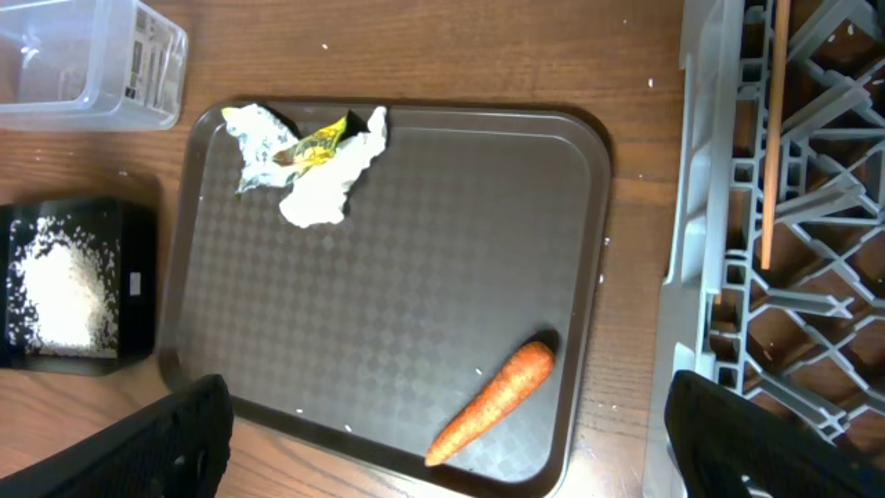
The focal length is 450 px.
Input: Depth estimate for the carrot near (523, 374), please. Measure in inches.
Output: 12.5 inches
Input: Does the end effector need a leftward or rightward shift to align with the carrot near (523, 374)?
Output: right
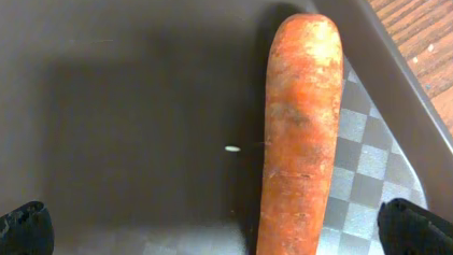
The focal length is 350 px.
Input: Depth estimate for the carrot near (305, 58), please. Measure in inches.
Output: 4.9 inches
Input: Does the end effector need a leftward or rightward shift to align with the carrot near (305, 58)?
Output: right
